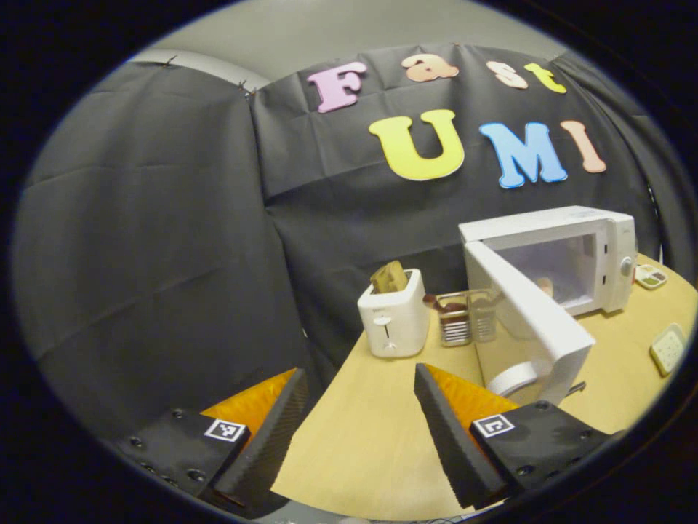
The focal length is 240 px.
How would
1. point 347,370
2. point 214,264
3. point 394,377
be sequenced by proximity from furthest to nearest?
point 214,264, point 347,370, point 394,377

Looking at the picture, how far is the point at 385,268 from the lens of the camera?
57.3 centimetres

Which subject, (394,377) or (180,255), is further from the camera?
(180,255)

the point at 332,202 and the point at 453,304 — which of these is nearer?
the point at 453,304

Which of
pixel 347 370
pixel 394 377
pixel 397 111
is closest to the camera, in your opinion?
pixel 394 377

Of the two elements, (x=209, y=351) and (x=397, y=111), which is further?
(x=397, y=111)

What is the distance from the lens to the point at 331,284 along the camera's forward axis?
0.889 meters

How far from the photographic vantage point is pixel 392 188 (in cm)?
78.7

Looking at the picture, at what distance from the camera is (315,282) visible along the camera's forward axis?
0.894 m

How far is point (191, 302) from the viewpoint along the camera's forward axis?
0.546 metres

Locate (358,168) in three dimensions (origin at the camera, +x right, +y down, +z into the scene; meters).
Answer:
(0.032, -0.393, 0.797)

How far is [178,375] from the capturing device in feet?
1.459

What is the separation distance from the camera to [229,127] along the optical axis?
70.1 centimetres

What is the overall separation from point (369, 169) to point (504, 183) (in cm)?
52.1

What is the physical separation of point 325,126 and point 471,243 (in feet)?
2.633

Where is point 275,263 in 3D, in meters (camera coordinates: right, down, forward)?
(-0.274, 0.007, 0.839)

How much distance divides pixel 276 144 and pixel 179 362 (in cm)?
97.1

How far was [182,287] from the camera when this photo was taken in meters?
0.531

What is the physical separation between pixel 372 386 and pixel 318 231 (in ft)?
2.088

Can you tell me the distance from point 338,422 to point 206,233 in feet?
2.200

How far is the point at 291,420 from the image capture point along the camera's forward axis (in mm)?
93

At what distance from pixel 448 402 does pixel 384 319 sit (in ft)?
1.321

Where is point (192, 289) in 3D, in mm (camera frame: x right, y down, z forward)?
(-453, 86, 556)
